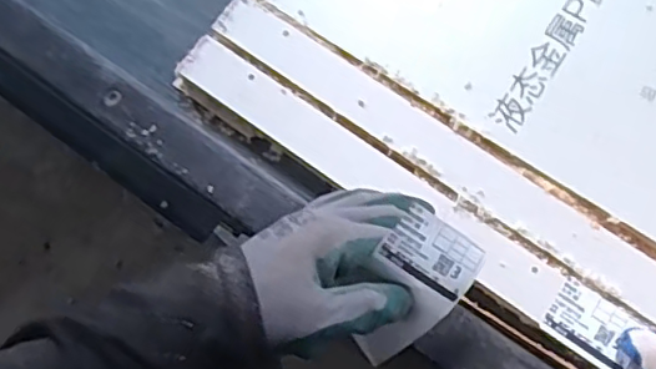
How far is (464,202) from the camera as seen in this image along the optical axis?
0.487 metres

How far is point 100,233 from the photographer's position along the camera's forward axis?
147.3cm

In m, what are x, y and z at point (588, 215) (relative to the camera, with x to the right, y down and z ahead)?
(0.179, 0.021, 0.481)

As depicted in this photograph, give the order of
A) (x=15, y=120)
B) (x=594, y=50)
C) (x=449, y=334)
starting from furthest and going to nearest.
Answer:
(x=15, y=120) > (x=594, y=50) > (x=449, y=334)

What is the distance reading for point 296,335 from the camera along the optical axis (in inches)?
15.44

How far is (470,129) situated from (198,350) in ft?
0.785

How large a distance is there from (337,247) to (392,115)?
0.139 meters

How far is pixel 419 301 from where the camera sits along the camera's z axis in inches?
16.66

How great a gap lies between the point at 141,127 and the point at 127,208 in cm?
99.5

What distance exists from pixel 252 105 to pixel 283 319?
188 millimetres

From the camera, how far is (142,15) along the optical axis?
0.571m

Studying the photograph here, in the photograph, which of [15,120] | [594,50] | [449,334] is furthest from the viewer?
[15,120]

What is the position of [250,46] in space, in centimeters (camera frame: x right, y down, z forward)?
(-5.8, -10.3, 53.6)

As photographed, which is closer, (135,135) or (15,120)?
(135,135)

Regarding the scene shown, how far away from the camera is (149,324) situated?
0.384m

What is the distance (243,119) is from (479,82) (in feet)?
0.570

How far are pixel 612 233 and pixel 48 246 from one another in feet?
4.074

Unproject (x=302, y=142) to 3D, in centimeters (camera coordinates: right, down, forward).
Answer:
(-1.8, -3.0, 51.2)

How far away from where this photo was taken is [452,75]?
513 mm

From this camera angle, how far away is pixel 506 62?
0.512 m

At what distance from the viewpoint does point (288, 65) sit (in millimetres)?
529

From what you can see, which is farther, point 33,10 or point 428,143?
point 33,10
